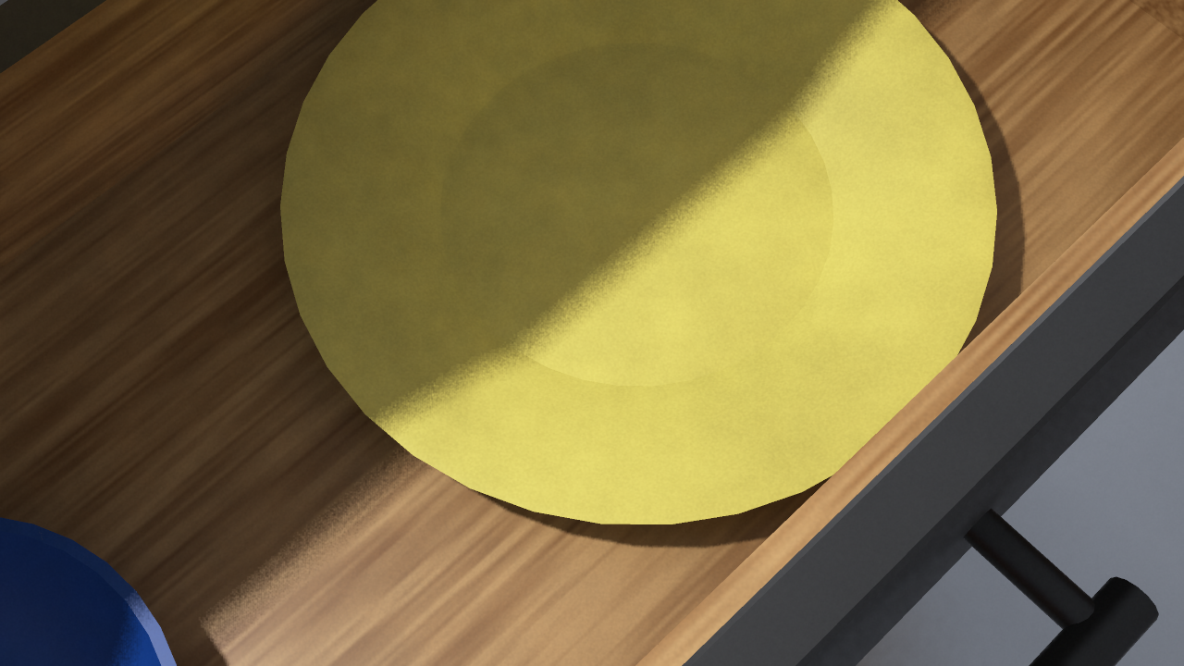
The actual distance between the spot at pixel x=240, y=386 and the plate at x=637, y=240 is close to 10.9 cm.
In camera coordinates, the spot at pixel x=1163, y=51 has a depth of 40.6 cm.
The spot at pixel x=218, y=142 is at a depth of 39.8 cm.
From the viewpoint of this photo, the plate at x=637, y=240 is 37.9 cm away.
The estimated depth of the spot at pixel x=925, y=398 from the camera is 24.5 cm.
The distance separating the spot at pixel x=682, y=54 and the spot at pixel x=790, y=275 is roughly 7.4 cm.
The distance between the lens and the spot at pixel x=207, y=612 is 34.4 cm.
